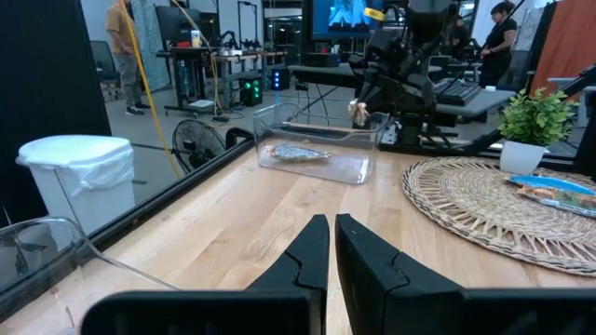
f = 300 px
What is the true 3D distance from the spot at (409, 252) to the spot at (136, 135)? (in feet) -> 12.4
Is the spot at (409, 252) in front of the spot at (136, 135), as seen from the camera? -> Yes
Between the spot at (484, 283) and the spot at (148, 143), how far is it? (in feet) -> 11.4
If you measured from the camera, would the spot at (217, 121) or the spot at (148, 143) be closer? -> spot at (148, 143)
Is the camera closer to the spot at (159, 104) than to the spot at (511, 220)? -> No
Judging from the image, how far is the spot at (511, 220) from the spot at (217, 121)? (in feet) -> 12.4
Say the depth of the spot at (484, 283). (in feet) -> 1.1
